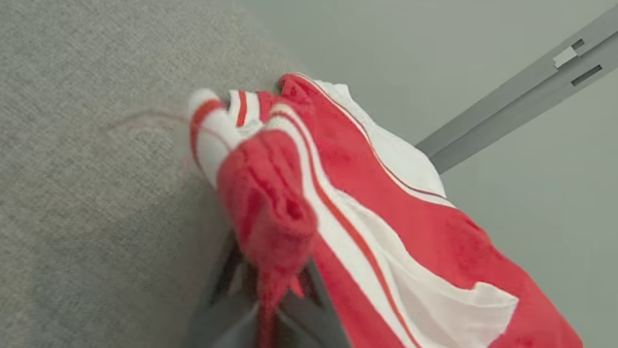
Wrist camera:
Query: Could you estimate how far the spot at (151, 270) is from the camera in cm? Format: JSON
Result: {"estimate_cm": 12.8}
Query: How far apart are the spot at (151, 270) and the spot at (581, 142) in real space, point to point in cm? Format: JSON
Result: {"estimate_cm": 61.6}
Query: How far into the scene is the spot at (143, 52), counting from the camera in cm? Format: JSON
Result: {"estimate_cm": 18.0}
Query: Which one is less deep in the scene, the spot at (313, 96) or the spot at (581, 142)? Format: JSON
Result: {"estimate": "spot at (313, 96)"}
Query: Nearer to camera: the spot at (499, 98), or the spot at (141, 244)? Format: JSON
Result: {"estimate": "spot at (141, 244)"}
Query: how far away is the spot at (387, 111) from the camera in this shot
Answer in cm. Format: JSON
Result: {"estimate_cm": 62.1}
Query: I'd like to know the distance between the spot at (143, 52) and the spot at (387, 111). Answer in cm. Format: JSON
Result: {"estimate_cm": 47.0}
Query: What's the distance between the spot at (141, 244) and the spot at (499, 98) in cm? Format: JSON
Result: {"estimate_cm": 55.2}
